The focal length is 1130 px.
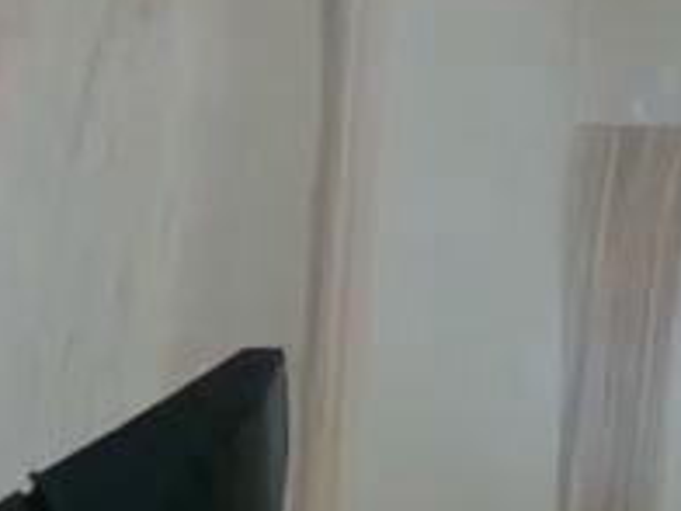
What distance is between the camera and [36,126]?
0.27 metres

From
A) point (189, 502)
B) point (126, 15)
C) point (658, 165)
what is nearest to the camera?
point (189, 502)

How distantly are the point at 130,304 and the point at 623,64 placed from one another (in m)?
0.13

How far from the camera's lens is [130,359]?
25.7cm

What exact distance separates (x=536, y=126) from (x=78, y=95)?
109 mm

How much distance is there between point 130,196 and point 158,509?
19.7 cm

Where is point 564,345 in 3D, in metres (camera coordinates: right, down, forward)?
(0.050, 0.020, 0.247)

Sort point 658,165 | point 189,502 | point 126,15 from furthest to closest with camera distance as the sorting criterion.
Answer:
point 126,15
point 658,165
point 189,502

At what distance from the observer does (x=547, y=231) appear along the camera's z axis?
25.4 centimetres

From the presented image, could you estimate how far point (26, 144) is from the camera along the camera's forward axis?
0.892 feet

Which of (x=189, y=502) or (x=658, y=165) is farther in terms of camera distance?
(x=658, y=165)

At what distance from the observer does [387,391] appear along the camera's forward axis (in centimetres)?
24.9

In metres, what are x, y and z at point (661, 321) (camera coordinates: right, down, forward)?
(0.072, 0.015, 0.246)

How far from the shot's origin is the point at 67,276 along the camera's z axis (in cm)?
26.3

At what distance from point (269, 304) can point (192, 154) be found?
4.0 centimetres

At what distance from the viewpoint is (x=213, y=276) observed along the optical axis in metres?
0.26

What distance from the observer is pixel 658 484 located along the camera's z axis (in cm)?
23.8

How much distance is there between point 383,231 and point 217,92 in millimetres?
53

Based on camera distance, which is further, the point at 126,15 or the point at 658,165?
the point at 126,15

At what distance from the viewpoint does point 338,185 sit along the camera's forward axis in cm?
26.1

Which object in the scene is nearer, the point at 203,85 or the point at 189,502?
the point at 189,502

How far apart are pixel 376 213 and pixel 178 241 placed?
0.05 m

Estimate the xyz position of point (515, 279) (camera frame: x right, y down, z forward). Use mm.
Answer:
(40, 5, 252)
